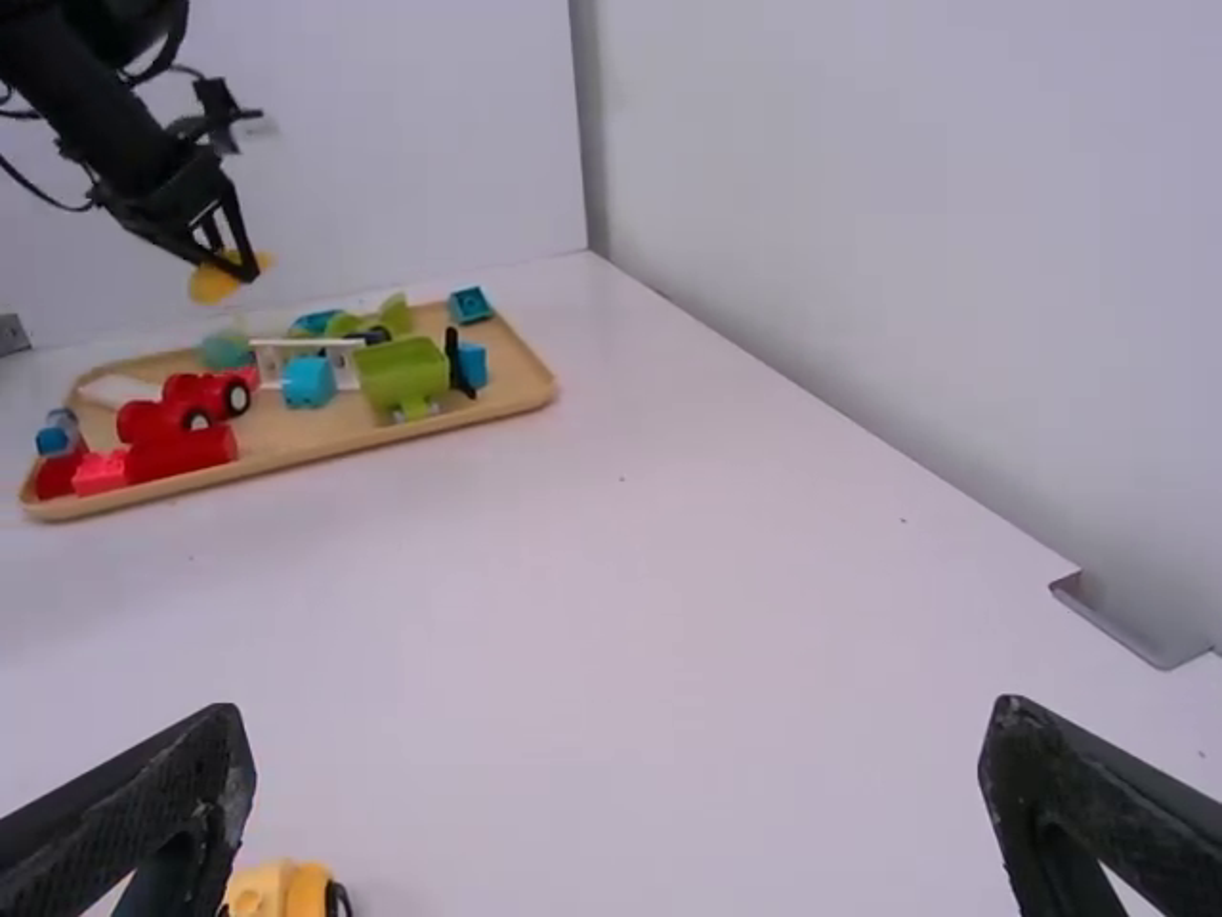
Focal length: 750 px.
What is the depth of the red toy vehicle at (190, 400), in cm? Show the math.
True size ≈ 10.4 cm
Edges: (117, 419), (256, 384)
Size in the image = sqrt((256 - 117)^2 + (419 - 384)^2) = 143 px
Distance = focal length * true size / size in the image = 750 * 10.4 / 143 = 54.5 cm
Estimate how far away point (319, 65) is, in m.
0.738
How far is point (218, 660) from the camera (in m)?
0.370
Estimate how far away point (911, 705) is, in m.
0.324
